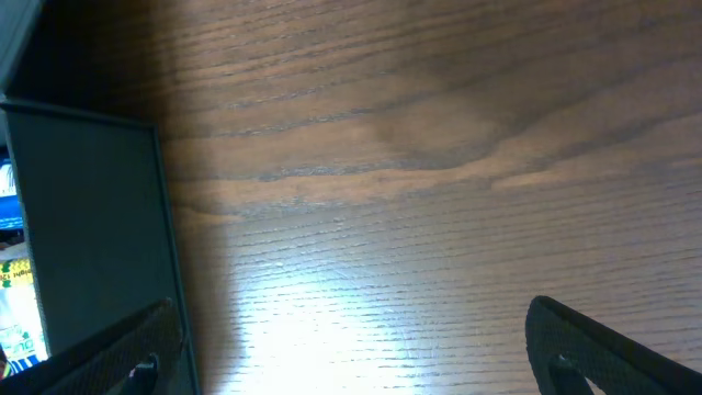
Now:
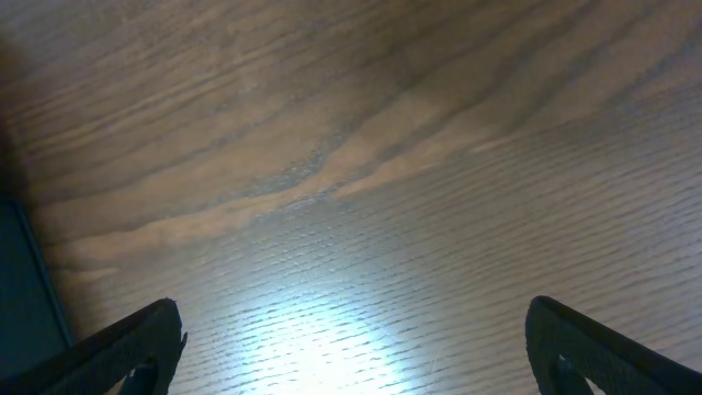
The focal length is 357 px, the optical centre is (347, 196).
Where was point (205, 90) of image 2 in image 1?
[381, 48]
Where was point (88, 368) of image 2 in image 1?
on the gripper
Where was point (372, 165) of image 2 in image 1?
[550, 159]
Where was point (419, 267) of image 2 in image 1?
[577, 275]
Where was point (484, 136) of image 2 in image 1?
[686, 150]
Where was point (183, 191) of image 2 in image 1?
[333, 150]
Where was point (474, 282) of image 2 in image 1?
[635, 303]
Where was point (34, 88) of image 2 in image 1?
[195, 16]
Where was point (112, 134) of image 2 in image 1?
[268, 77]
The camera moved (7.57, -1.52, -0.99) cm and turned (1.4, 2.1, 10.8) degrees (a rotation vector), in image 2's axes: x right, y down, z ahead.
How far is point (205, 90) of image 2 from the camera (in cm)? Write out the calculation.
Match in image 1: (381, 48)
Lens distortion: small
With the camera's turn undone = (381, 48) rotated by (-1.4, -2.1, -10.8) degrees = (340, 56)
Shift in x = 340 − 205 = 135 px
Pixels from centre = 340 − 347 = -7 px
Depth = (focal length × move right − pixels from centre × move ahead) ÷ shift = (357 × 7.57 − (-7) × (-0.99)) ÷ 135 = (2702.49 − 6.93) ÷ 135 = 2695.56 ÷ 135 = 20.0 cm
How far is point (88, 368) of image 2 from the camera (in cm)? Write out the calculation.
Match in image 1: it moves with the camera, so can't triangulate
Depth by eye ≈ 6.7 cm
